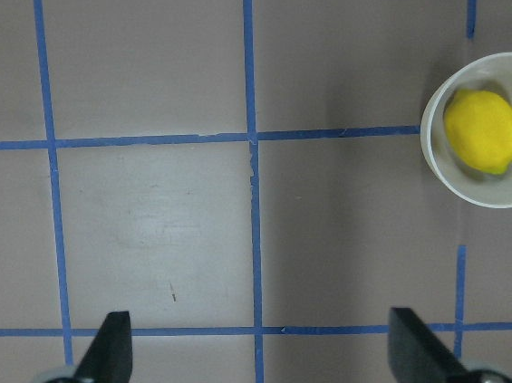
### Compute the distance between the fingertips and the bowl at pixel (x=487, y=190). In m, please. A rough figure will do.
0.40 m.

